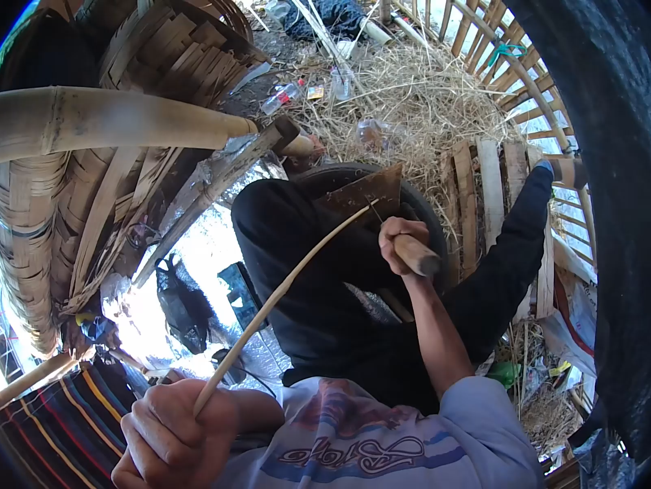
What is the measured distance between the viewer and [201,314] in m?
0.636

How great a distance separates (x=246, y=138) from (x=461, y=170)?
63.4 centimetres

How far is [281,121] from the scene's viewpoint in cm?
47.2

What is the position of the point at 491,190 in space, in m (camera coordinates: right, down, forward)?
(0.495, -0.162, 0.616)

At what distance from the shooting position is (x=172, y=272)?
0.649 metres

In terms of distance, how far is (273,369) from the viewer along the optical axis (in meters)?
0.606

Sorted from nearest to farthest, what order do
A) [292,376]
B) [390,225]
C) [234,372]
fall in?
[390,225] → [292,376] → [234,372]

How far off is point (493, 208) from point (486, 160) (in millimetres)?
150

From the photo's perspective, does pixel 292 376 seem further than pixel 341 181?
No

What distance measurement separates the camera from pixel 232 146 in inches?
18.59

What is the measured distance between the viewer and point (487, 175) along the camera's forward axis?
24.22 inches

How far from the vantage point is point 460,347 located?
342mm

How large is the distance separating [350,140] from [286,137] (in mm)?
480

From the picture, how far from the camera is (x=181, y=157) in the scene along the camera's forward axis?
599 millimetres

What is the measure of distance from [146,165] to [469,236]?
0.884 meters

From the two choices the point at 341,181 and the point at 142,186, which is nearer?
the point at 142,186

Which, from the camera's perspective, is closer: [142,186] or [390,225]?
[390,225]

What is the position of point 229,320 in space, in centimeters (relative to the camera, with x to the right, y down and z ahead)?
(-25.8, 20.2, 61.3)

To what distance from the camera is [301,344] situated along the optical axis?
420mm

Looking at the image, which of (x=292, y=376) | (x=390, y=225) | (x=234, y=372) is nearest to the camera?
(x=390, y=225)

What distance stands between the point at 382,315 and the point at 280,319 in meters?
0.236

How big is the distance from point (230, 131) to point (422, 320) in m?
0.512

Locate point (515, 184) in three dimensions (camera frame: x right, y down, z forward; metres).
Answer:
(0.596, -0.188, 0.603)
